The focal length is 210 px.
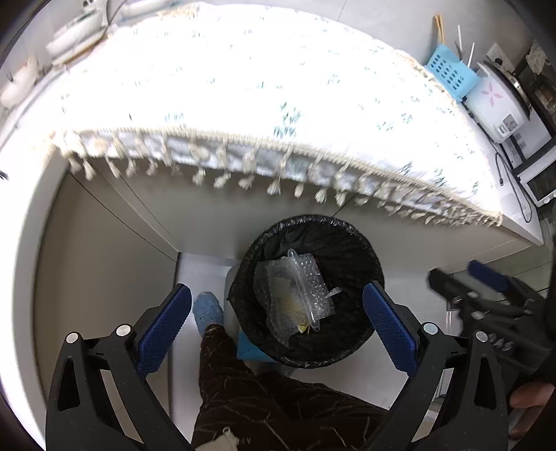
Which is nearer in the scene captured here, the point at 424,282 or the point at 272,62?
the point at 272,62

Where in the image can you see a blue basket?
(448,73)

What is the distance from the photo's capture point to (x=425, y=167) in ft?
0.670

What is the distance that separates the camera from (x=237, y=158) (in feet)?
0.673

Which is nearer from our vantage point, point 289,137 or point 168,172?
point 289,137

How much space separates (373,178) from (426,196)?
0.100 metres

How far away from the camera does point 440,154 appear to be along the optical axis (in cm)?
22.5

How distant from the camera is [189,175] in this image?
0.246m

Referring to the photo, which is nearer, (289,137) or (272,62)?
(289,137)

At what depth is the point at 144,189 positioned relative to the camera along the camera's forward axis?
33.4cm

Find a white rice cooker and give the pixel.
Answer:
(500, 104)

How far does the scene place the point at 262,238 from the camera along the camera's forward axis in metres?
0.363

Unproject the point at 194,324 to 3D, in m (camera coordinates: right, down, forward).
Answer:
(-0.368, 0.430, 0.843)

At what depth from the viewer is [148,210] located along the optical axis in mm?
421

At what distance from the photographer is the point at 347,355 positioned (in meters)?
0.327

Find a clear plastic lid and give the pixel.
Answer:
(302,288)

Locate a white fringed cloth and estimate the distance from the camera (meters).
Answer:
(261, 104), 0.185 meters

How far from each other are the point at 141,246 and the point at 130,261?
0.070 metres

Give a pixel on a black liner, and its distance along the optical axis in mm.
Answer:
(354, 243), 412 mm

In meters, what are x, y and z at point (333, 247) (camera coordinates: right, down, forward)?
(0.128, 0.043, 0.466)

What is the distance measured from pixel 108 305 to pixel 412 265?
1088mm

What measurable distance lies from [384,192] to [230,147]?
7.28 inches
